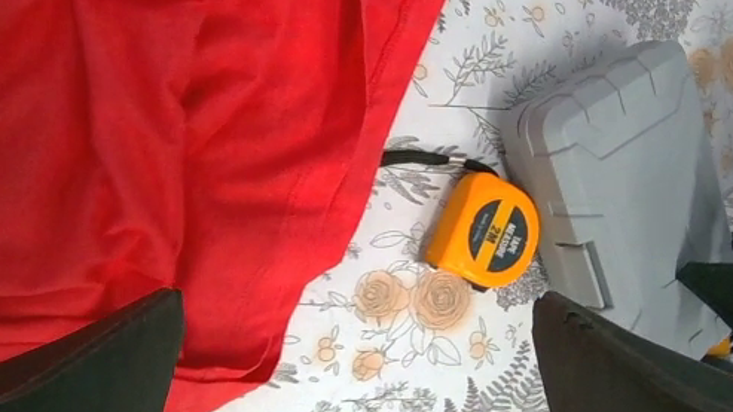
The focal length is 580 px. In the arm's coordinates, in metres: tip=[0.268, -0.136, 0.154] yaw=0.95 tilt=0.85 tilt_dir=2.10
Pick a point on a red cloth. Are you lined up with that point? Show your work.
Red cloth: pixel (152, 63)
Going straight down, the gripper lands at: (243, 240)
Gap right in the picture ~ -0.037 m
Gap up in the picture ~ 0.074 m
Picture right, in the arm's axes = (cos(yaw), sin(yaw)) = (cos(0.95), sin(0.95)) = (0.582, 0.813)
Picture up, in the arm's axes = (-sin(yaw), cos(yaw)) = (-0.813, 0.582)
Move = gap right * picture right + gap up * picture up = -0.037 * (0.582, 0.813) + 0.074 * (-0.813, 0.582) = (-0.082, 0.013) m
Target = tip + move = (0.268, -0.136) + (-0.082, 0.013) = (0.186, -0.123) m
Length of the move = sqrt((-0.082)**2 + 0.013**2) = 0.083 m
Lined up (within 0.02 m)? 0.083 >= 0.02, so no
